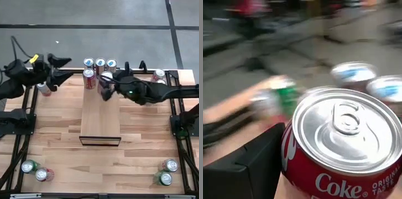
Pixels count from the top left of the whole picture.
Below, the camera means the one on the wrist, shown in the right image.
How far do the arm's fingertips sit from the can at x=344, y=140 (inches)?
1.2 inches
